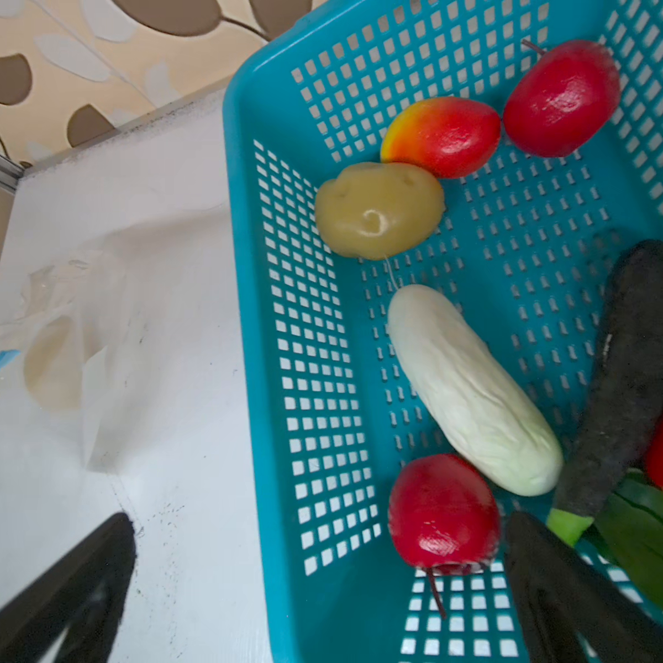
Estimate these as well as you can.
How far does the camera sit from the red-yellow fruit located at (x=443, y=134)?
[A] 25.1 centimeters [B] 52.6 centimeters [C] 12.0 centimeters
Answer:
A
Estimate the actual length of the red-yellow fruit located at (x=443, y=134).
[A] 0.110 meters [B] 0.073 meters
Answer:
B
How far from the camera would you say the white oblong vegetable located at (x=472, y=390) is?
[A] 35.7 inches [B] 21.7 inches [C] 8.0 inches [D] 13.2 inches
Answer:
C
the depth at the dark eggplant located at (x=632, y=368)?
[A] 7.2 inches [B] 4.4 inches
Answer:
A
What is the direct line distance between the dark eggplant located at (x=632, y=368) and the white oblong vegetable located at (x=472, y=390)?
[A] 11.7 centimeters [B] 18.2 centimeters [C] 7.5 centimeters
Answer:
C
